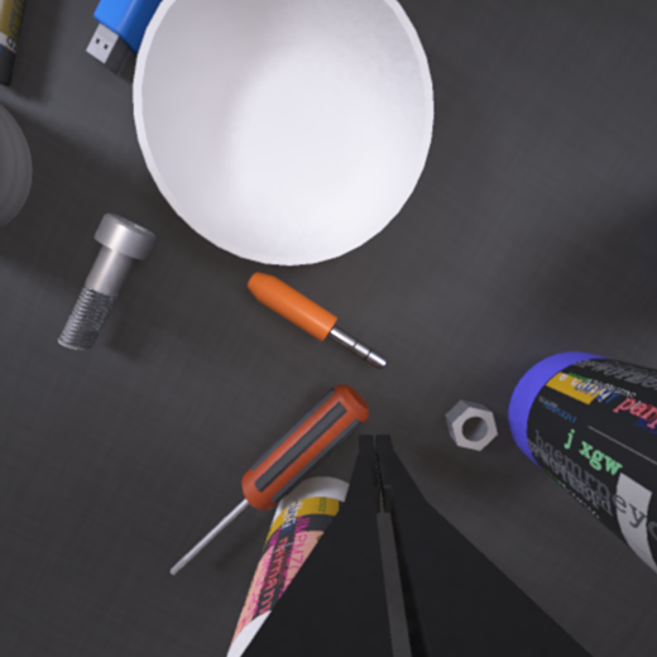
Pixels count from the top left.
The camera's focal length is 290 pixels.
gripper tip distance to the battery located at [10, 23] = 0.23 m
nearest to gripper (the nut located at [478, 432] | the plug located at [125, 18]) = The nut
the bolt located at [105, 278] distance from fingertips = 0.13 m
the screwdriver located at [296, 455] lateral offset from jaws = Left: 0.03 m
